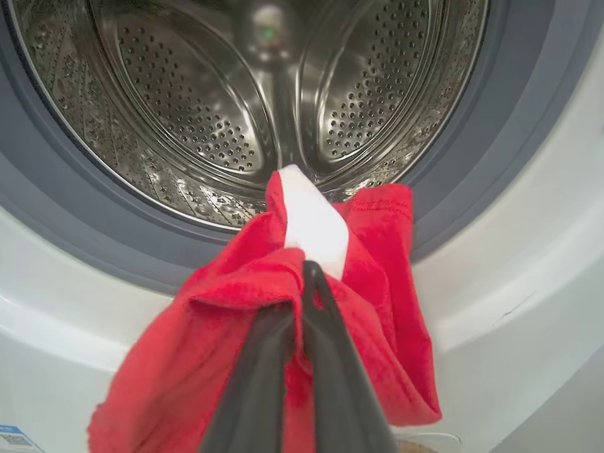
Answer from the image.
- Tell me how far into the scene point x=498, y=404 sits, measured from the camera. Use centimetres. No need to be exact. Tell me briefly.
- The scene depth at point x=498, y=404 is 27cm.
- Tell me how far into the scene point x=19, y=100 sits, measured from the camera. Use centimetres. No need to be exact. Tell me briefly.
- The scene depth at point x=19, y=100 is 17cm.
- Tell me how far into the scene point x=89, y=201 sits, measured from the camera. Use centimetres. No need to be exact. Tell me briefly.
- The scene depth at point x=89, y=201 is 20cm.
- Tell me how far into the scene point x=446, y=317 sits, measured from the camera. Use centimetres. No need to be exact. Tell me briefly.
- The scene depth at point x=446, y=317 is 22cm.
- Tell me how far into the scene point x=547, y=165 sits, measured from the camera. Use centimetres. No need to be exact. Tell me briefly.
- The scene depth at point x=547, y=165 is 16cm.
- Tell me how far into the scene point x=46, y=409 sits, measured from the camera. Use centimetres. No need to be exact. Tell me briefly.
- The scene depth at point x=46, y=409 is 27cm.
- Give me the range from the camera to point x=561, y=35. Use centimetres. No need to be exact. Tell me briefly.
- Measured from the camera, point x=561, y=35 is 12cm away.
